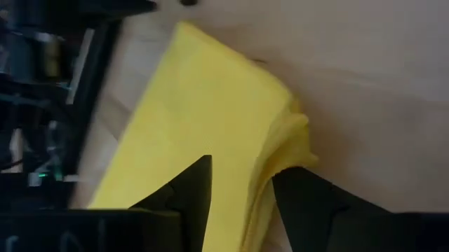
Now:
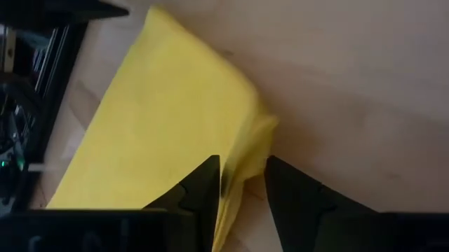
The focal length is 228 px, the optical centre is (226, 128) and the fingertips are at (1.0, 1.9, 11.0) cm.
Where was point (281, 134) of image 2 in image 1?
[319, 138]
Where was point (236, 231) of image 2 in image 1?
[273, 236]
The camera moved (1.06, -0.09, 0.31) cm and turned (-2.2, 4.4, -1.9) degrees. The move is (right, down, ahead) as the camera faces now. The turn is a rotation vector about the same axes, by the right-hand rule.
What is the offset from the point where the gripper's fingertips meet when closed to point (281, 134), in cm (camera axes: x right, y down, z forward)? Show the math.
Same point in image 1: (319, 138)
Lens distortion: small
Without the rotation = (319, 138) rotated by (2.2, -4.4, 1.9) degrees = (299, 132)
Disparity in x = 299 - 281 = 18 px
Pixels from centre = 299 - 226 = 73 px
Depth = (focal length · move right - pixels from centre · move ahead) / disparity = (228 · 1.06 - 73 · 0.31) / 18 = (241.68 - 22.63) / 18 = 219.05 / 18 = 12.2 cm
Right of the camera = (x - centre x) · depth / focal length = (281 - 226) · 12.2 / 228 = 2.9 cm
Down from the camera = (y - centre y) · depth / focal length = (134 - 128) · 12.2 / 228 = 0.3 cm
Offset = (right, down, depth) - fingertips = (2.9, 0.3, 12.2) - (1.0, 1.9, 11.0) = (1.9, -1.6, 1.2) cm
Would the fingertips close on that exact spot? no
